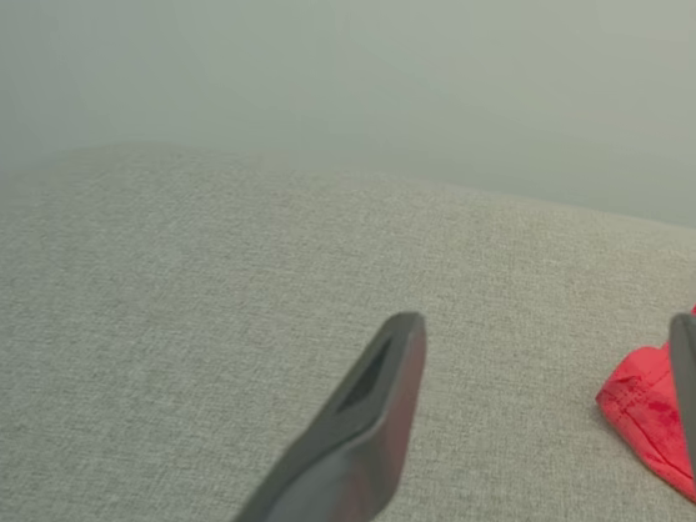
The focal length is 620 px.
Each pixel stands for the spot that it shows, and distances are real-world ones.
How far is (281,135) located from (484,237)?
0.479 metres

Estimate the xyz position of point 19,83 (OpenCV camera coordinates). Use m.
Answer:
(-0.379, -0.211, 0.864)

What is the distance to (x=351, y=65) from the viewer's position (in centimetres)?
74.8

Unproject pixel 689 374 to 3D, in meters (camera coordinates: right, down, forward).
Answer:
(0.050, 0.017, 0.082)

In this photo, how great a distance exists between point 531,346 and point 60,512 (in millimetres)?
195

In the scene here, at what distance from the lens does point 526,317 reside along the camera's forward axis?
309 mm

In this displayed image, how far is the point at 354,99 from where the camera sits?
0.767 m

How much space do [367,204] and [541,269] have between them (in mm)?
130

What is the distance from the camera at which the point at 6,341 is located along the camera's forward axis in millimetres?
301

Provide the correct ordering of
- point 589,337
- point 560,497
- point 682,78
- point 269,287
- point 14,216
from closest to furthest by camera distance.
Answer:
point 560,497 → point 589,337 → point 269,287 → point 14,216 → point 682,78

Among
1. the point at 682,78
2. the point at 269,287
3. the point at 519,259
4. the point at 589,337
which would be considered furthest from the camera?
the point at 682,78

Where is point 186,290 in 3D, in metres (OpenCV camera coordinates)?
(-0.075, 0.015, 0.331)

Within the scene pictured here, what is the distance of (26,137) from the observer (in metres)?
0.902

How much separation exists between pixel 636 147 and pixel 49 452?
26.66 inches

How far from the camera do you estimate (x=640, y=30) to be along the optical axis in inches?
25.23

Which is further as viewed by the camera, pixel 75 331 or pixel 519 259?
pixel 519 259

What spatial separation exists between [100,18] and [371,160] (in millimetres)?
333

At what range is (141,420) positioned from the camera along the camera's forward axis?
0.848 feet

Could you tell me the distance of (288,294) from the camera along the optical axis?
12.83 inches

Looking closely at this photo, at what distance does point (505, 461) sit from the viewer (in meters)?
0.232

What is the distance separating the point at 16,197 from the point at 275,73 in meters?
0.408

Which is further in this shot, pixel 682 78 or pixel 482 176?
pixel 482 176

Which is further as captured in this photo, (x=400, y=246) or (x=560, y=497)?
(x=400, y=246)
